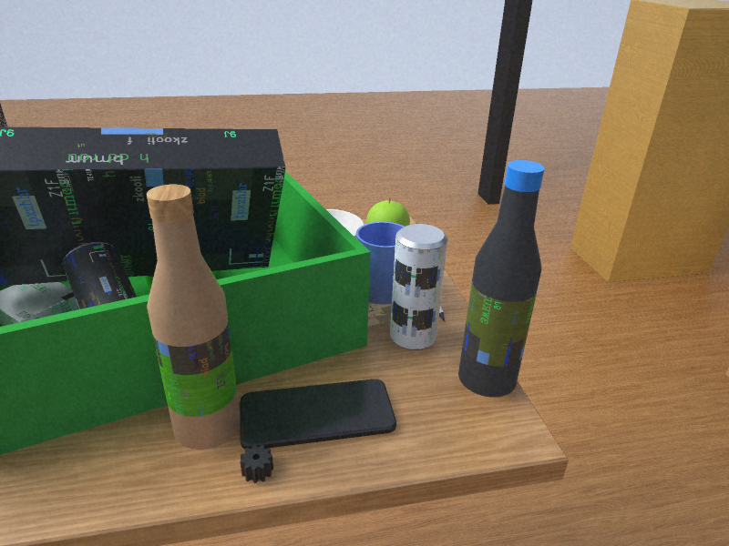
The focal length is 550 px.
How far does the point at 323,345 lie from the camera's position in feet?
1.94

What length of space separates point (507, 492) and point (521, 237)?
111.4 cm

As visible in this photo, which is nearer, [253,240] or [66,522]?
[66,522]

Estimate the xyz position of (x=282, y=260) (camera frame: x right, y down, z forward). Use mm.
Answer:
(-114, -17, 774)

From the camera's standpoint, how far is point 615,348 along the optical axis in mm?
1913

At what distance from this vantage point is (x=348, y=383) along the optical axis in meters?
0.56

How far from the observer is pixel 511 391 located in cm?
56.3

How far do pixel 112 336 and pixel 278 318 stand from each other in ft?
0.49

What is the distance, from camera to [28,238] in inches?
21.83

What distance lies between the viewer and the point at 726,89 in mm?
1937

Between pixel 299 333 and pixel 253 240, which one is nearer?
pixel 299 333

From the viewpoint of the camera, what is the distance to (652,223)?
2.17m

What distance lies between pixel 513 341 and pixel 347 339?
0.18 meters

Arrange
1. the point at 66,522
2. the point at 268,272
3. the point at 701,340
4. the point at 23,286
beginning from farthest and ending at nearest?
1. the point at 701,340
2. the point at 23,286
3. the point at 268,272
4. the point at 66,522

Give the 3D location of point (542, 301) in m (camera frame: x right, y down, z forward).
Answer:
(0.692, 0.112, 2.156)

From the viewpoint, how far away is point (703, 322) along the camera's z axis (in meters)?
2.06

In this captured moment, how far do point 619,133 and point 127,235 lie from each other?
2047mm

